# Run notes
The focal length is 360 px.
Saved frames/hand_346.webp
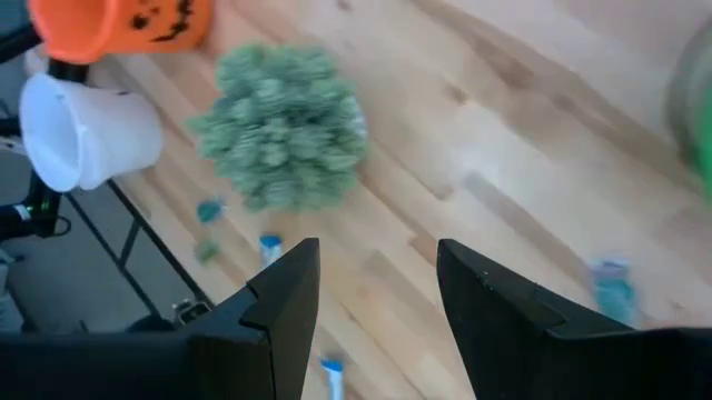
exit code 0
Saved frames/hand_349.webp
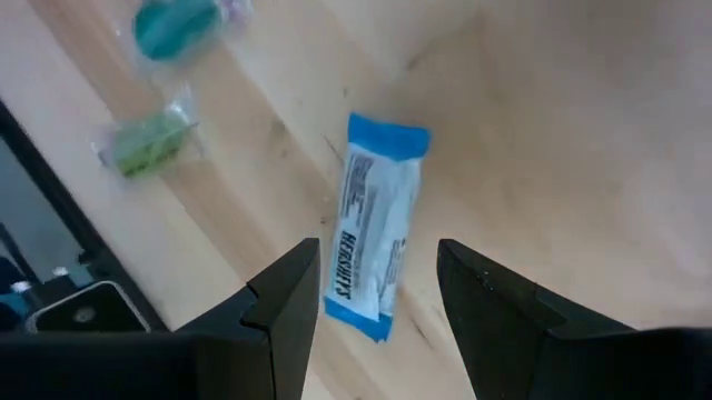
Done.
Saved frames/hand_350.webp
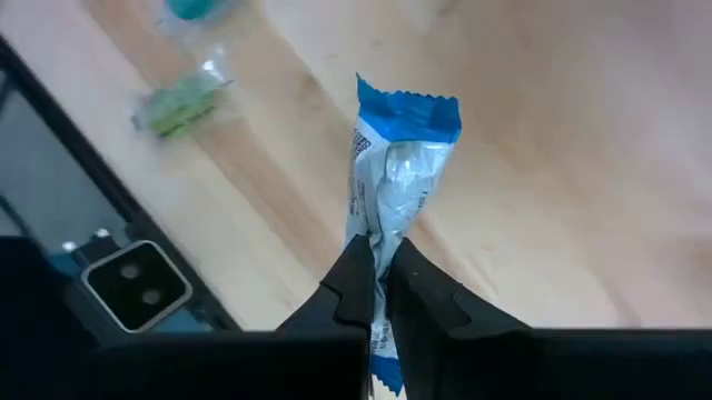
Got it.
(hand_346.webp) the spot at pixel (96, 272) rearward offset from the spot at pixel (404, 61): 2164 mm
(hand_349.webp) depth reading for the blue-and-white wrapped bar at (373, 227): 142 mm
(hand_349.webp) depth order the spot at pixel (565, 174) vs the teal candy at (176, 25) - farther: the teal candy at (176, 25)
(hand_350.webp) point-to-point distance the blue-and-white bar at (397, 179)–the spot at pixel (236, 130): 123 mm
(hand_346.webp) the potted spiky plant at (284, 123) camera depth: 261 mm
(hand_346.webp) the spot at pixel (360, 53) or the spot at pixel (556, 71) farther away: the spot at pixel (360, 53)
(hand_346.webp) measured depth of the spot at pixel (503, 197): 312 mm
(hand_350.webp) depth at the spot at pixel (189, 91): 185 mm
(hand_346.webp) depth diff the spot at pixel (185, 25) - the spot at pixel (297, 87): 134 mm
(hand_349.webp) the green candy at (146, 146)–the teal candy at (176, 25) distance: 61 mm
